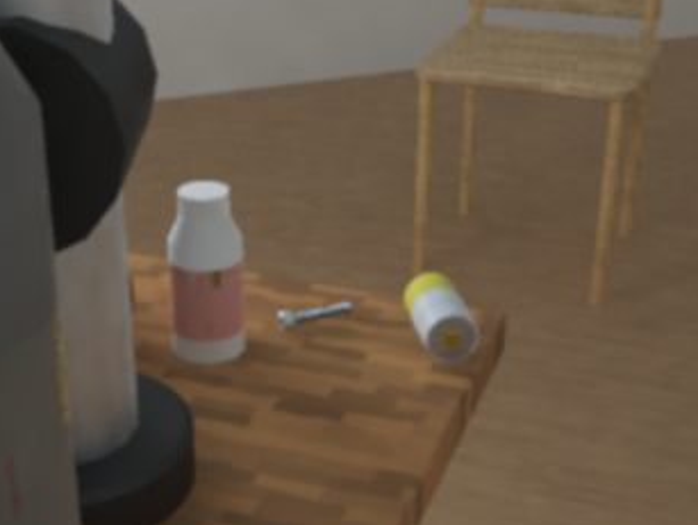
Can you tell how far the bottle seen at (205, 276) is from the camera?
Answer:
71.0 centimetres
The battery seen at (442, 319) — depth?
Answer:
72.5 centimetres
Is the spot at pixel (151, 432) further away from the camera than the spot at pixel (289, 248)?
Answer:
no
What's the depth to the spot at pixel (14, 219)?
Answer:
41.2 centimetres
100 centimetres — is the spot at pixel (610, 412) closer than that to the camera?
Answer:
no
